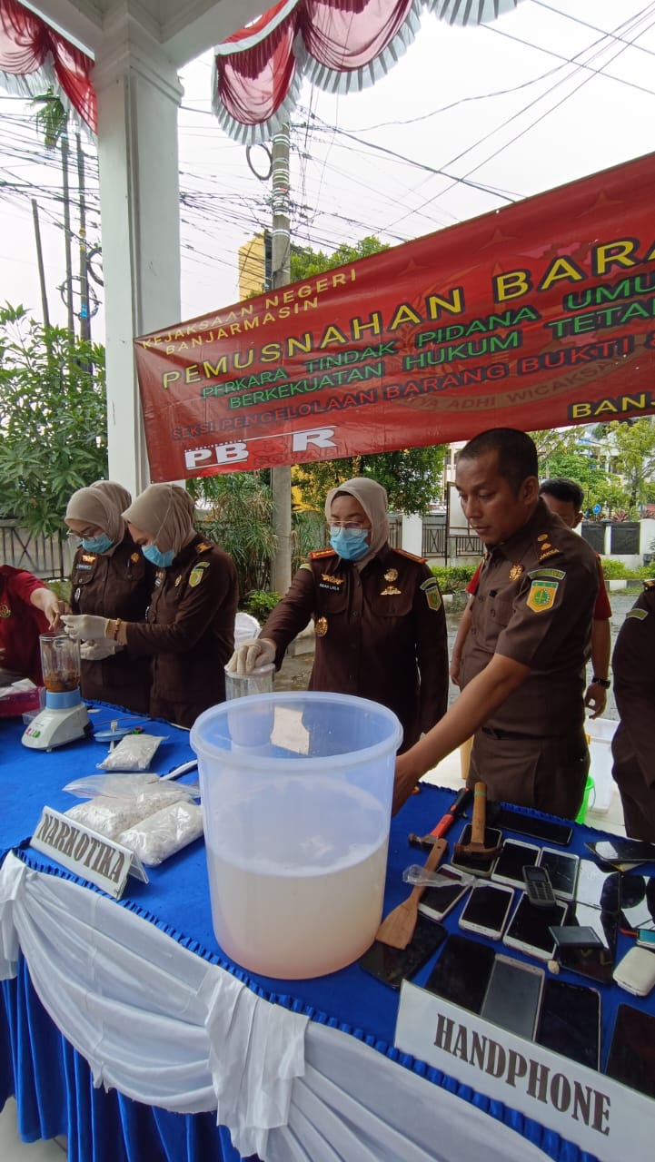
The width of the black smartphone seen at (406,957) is 7.1 centimeters.
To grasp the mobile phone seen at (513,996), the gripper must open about 7.4 centimeters.
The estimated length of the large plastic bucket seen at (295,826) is 40.3 centimeters.
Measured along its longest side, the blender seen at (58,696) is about 30.9 centimeters.
